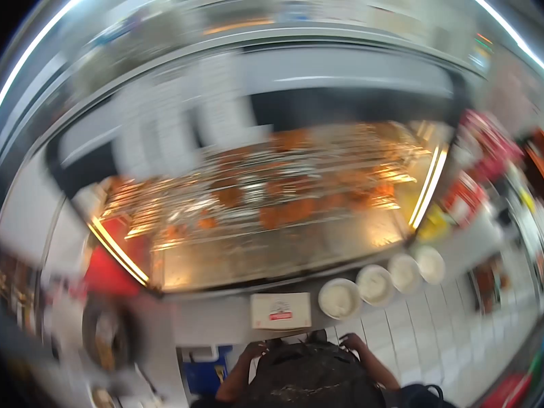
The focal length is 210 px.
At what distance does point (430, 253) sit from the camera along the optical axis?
59.1cm

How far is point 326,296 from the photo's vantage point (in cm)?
56.8

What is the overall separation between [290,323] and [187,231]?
40.7 centimetres

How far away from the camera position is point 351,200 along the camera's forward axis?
0.590 metres

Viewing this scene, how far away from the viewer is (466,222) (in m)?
0.644

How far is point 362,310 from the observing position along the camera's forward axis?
117.6 cm

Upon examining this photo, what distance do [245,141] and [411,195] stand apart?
596 millimetres

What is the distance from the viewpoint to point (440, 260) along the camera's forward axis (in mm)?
555

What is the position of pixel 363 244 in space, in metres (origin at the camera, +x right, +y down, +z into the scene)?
(0.283, 0.125, 0.599)

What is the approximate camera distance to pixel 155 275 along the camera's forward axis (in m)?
0.580

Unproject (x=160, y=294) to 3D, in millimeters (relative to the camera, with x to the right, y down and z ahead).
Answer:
(-354, 277, 541)

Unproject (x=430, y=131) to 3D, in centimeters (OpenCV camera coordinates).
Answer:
(38.3, -18.4, 38.2)

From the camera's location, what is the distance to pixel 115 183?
40.3 centimetres

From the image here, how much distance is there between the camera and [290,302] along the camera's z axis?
57.2 cm
